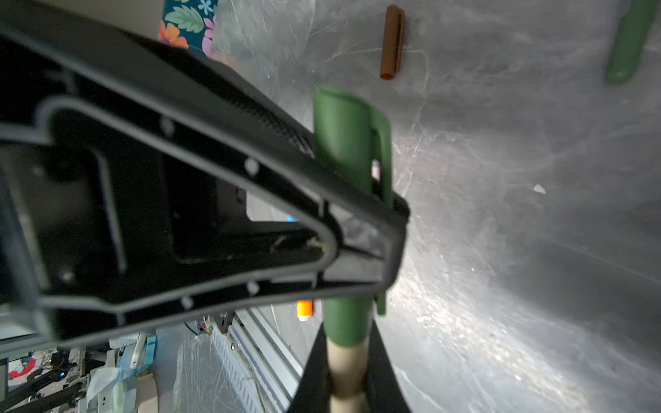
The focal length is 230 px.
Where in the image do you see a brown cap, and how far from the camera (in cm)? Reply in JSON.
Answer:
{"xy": [392, 43], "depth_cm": 19.8}

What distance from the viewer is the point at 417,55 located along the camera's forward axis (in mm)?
194

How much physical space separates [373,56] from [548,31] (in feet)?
0.43

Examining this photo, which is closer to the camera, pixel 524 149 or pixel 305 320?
pixel 524 149

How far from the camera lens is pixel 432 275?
17.4 cm

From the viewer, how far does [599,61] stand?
0.12 m

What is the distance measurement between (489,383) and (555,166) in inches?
5.16

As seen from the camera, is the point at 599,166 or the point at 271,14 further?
the point at 271,14

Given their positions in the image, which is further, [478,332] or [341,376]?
[478,332]

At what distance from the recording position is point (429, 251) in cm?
17.7

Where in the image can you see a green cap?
[343,143]

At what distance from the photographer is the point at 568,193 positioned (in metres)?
0.13

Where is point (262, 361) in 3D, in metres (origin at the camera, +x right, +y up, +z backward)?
(-0.110, -0.205, -0.312)

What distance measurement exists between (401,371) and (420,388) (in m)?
0.02

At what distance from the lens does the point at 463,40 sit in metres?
0.17

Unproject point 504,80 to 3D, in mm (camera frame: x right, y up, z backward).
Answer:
(105, 73, -152)

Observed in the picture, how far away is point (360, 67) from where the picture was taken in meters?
0.23

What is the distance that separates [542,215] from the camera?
13.6 centimetres

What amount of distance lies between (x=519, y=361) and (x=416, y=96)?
0.18 meters
